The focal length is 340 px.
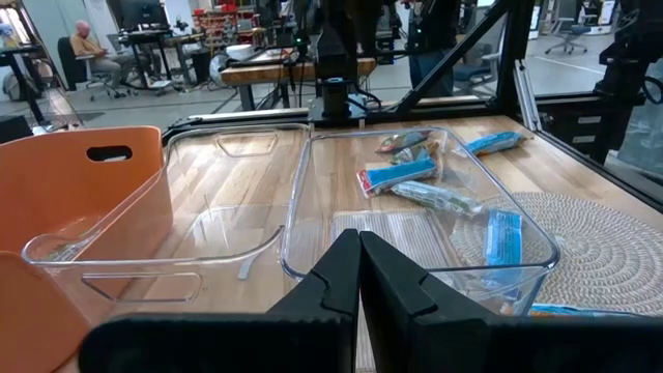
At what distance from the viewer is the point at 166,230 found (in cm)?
40.5

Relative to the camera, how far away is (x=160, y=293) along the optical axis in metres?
0.318

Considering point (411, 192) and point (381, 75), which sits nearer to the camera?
point (411, 192)

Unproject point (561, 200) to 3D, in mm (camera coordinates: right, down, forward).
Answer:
(270, 13, 395)

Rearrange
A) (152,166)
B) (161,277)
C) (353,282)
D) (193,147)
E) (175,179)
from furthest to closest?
(193,147) > (175,179) > (152,166) > (161,277) > (353,282)

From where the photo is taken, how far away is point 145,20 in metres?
2.967

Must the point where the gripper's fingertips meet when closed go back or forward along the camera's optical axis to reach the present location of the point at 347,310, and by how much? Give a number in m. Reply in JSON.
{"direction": "back", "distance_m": 0.051}

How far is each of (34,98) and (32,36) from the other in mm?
535

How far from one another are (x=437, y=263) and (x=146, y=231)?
0.304 meters

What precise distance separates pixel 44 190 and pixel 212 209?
20.5 cm

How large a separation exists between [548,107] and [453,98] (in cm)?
19.2

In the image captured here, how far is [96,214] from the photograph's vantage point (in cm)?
45.0

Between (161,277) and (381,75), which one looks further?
(381,75)

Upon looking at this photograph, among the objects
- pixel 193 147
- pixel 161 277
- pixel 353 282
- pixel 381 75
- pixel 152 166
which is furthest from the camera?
pixel 381 75

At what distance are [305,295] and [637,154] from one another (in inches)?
68.03

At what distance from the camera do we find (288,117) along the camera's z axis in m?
0.765

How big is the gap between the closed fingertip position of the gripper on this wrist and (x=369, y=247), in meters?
0.020

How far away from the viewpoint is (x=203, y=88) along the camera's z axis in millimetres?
3168

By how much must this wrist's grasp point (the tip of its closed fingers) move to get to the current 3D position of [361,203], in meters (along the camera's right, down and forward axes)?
(0.024, -0.001, 0.328)

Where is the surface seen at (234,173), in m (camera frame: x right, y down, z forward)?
(-0.166, -0.027, 0.557)

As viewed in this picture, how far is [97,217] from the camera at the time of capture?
1.473 feet

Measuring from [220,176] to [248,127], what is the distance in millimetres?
203

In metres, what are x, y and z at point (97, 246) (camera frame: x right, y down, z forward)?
(-0.201, 0.048, 0.282)

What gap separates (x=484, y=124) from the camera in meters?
0.652

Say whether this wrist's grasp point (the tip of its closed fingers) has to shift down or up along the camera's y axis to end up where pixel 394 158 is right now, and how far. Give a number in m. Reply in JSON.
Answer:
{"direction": "up", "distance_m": 0.070}

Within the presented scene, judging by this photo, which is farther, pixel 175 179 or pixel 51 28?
pixel 51 28

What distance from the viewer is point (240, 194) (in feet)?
1.610
